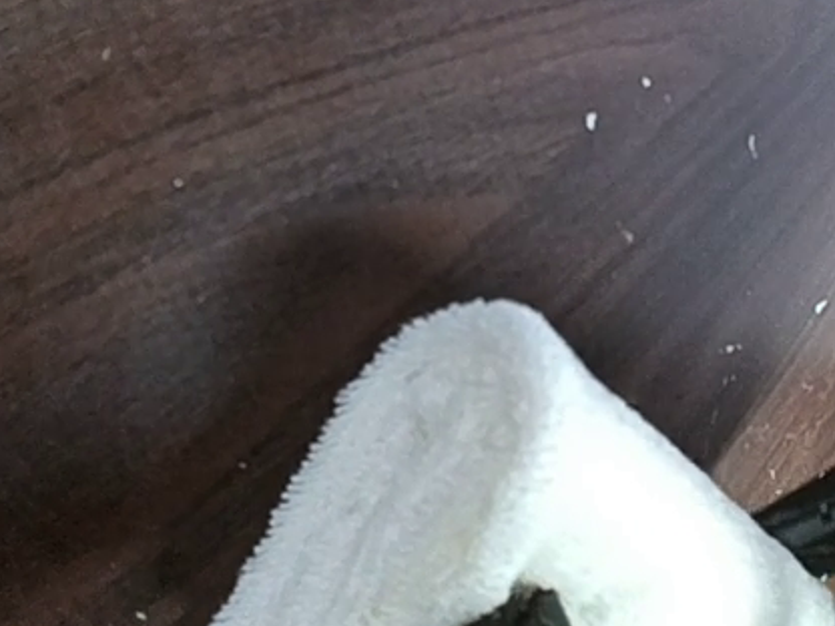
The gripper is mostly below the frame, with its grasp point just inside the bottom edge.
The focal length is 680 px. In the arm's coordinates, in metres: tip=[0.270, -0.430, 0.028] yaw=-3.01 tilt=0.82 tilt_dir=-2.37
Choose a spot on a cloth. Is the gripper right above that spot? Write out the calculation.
Cloth: at (486, 528)
Going straight down, the gripper lands at: (431, 573)
Error right in the image ≈ -0.012 m, after correcting for the viewing angle (in raw pixels, the point is right of the landing spot)
Error up in the image ≈ 0.021 m
Image right, in the arm's axes = (cos(yaw), sin(yaw)) = (cos(-3.01), sin(-3.01)) = (-0.991, -0.131)
Image up, in the arm's axes = (-sin(yaw), cos(yaw)) = (0.131, -0.991)
Move = error right × image right + error up × image up = -0.012 × (-0.991, -0.131) + 0.021 × (0.131, -0.991) = (0.015, -0.019) m
New position = tip + move = (0.270, -0.430) + (0.015, -0.019) = (0.285, -0.449) m
Length of the move = √(0.015² + (-0.019)²) = 0.024 m
Lined up (within 0.02 m)? 0.024 ≥ 0.02, so no
